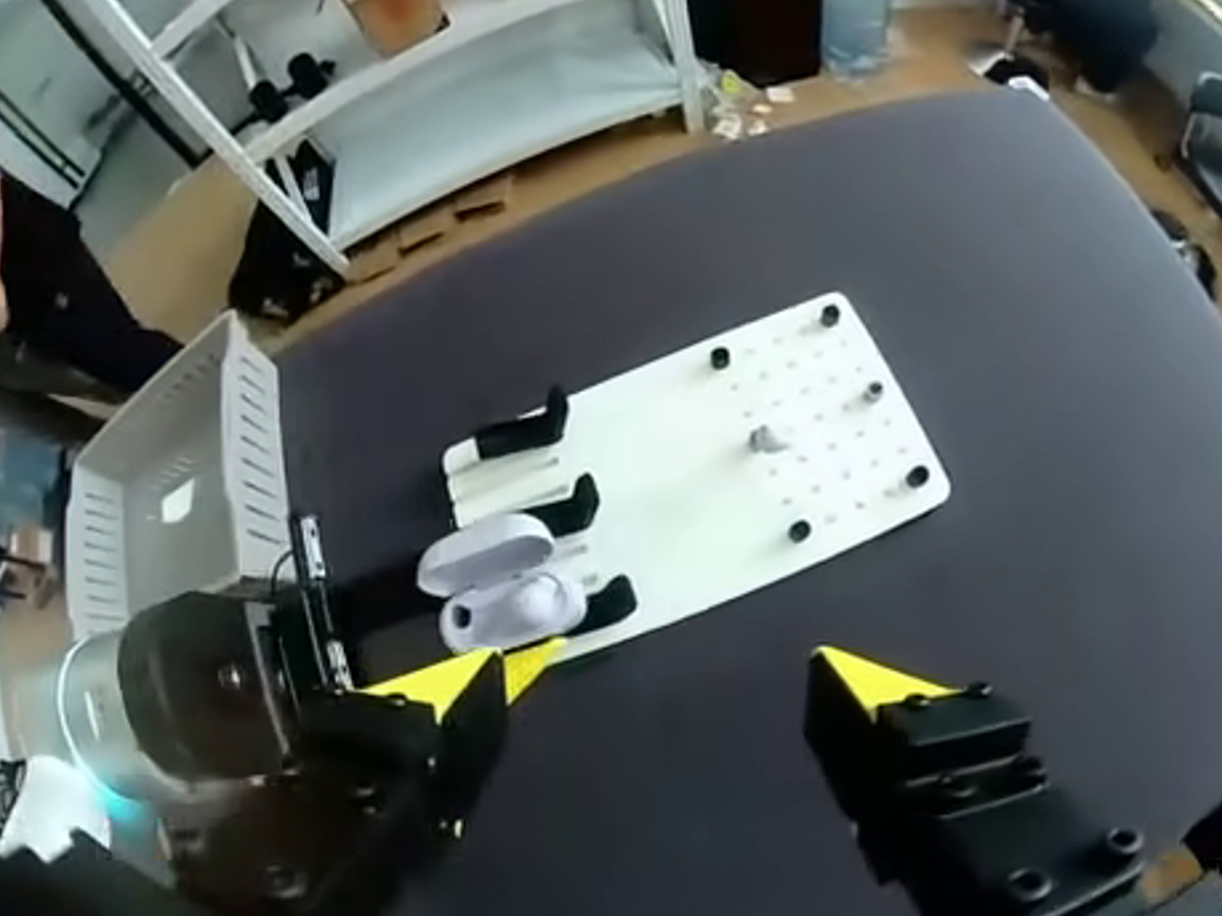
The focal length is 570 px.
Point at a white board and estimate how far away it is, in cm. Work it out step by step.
Location: (698, 515)
Endpoints: (646, 365), (741, 596)
Apparent span = √((741 - 646)² + (596 - 365)²) = 250 px
Actual span ≈ 16.0 cm
Depth = focal length × actual span / apparent span = 570 × 16.0 / 250 = 36.5 cm
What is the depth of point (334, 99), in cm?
91.6
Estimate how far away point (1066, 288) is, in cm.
35.4
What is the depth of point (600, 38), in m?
1.432
